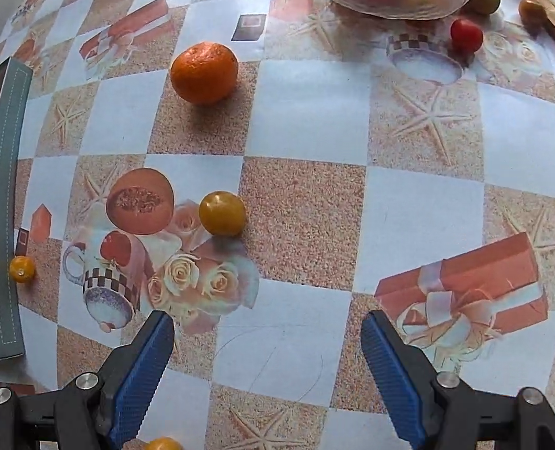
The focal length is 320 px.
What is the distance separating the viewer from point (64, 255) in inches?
7.68

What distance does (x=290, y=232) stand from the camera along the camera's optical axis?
164 mm

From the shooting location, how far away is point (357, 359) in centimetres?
14.9

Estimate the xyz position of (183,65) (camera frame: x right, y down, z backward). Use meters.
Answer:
(-0.050, -0.087, -0.154)

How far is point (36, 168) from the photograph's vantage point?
215 mm

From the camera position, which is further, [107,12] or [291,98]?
[107,12]

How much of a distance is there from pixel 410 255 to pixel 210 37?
18.5 centimetres

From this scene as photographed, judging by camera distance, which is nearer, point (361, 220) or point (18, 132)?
point (361, 220)

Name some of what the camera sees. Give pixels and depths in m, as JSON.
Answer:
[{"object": "mandarin", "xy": [205, 74], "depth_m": 0.153}, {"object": "tray", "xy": [7, 211], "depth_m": 0.209}, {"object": "worktop", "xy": [405, 201], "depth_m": 0.153}]

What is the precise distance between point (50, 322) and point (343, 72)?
268 millimetres

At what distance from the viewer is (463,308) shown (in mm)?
140

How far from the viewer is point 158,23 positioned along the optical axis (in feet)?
0.669

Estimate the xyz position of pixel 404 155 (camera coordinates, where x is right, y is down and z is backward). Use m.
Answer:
(0.066, -0.036, -0.156)

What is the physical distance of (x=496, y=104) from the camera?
147 mm

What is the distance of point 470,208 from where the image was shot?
14.6cm

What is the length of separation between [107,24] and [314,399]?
1.082 feet

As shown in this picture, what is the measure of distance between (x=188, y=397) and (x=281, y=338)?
0.069 metres
